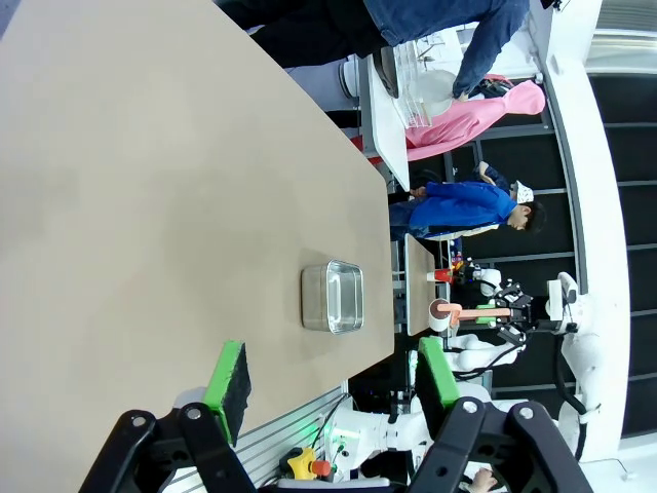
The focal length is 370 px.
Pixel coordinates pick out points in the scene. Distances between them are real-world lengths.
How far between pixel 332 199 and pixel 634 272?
179.59 inches

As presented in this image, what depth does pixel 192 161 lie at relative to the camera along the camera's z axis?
0.41 m

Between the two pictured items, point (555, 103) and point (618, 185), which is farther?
point (555, 103)

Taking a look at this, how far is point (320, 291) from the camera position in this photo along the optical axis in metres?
0.60

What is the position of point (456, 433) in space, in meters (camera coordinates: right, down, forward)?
(0.036, 0.051, 0.092)

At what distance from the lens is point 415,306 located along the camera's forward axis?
2.25 m

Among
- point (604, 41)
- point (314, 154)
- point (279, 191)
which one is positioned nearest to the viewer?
point (279, 191)

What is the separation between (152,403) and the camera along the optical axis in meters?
0.32

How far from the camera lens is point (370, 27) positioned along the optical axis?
101.9 centimetres

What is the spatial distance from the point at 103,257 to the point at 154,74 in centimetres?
20.9

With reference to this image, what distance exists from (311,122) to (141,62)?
1.453 ft

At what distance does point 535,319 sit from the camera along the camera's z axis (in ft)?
2.16

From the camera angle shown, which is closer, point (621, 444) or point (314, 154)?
point (314, 154)

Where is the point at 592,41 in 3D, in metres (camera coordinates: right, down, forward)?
(3.551, -2.825, 3.494)

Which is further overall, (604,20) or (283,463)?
(604,20)

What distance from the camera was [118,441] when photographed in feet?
0.27

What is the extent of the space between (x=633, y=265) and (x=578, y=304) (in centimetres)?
424.4

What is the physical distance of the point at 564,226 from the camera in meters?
4.16

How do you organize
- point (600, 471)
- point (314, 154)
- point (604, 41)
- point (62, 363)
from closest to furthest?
point (62, 363)
point (314, 154)
point (600, 471)
point (604, 41)

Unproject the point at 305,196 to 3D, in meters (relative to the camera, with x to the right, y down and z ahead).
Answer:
(-0.042, -0.102, 0.678)

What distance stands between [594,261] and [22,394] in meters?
4.85

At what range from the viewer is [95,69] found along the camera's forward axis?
275 millimetres

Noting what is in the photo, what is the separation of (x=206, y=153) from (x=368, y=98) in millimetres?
1064
